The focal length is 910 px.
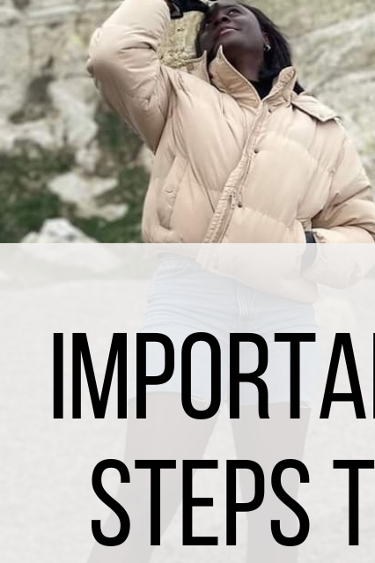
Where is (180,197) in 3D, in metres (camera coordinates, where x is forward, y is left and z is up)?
(2.41, 0.02, 0.22)

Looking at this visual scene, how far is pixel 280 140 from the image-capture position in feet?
7.92

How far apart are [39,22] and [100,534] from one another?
57.6 feet

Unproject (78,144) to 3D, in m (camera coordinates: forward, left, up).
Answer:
(17.94, 2.06, 2.64)

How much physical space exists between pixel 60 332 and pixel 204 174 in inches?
23.8

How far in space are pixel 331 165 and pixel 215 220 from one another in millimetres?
387

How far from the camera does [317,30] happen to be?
610 inches

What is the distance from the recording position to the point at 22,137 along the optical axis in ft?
59.7

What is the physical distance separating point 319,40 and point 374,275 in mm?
5211

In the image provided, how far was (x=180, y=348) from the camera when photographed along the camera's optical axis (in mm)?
2447

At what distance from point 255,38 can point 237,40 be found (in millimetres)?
58

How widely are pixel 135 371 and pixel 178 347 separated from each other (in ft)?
0.47

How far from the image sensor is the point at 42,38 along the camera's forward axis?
1875 centimetres

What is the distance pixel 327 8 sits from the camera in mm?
15496

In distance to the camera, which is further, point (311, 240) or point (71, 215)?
point (71, 215)

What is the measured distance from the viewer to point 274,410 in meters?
2.48

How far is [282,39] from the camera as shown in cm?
260

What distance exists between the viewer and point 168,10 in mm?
2465

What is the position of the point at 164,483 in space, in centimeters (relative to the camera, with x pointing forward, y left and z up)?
(246, 6, -55)
